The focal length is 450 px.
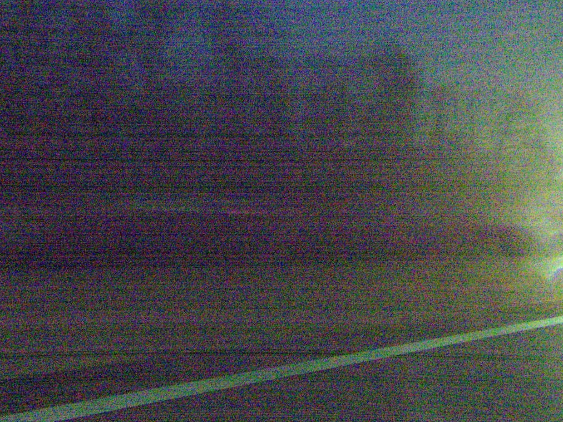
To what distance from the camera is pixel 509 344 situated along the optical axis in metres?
6.27

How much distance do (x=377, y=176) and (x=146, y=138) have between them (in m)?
41.8

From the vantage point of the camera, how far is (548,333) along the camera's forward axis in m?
6.92

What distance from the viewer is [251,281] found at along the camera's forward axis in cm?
589

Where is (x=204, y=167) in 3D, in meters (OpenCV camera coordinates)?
(-8.33, -4.50, 47.92)

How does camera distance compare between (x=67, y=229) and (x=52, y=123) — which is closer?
(x=67, y=229)

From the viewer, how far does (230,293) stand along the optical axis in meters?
5.70

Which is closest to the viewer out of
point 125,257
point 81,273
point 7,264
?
point 81,273

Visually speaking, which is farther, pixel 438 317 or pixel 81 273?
pixel 438 317

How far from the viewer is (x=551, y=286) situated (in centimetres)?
1093

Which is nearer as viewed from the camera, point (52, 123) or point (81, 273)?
point (81, 273)

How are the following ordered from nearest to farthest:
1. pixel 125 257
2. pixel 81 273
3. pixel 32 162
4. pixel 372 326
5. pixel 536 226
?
1. pixel 81 273
2. pixel 125 257
3. pixel 372 326
4. pixel 536 226
5. pixel 32 162

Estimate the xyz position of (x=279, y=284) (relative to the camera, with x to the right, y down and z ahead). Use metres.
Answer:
(-0.03, 0.97, 6.14)

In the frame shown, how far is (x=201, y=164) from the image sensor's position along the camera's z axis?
157 ft

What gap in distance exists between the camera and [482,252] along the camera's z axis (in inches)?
386

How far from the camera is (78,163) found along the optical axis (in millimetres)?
38101

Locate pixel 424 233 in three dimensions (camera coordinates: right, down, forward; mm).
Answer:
(3218, 501, 10628)

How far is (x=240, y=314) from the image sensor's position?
5.70 meters

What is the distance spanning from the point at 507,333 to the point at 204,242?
4628 mm

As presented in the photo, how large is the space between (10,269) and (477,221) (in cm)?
1148

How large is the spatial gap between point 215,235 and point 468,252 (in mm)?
5577

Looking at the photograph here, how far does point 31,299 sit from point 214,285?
2.11 meters

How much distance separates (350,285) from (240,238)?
72.3 inches
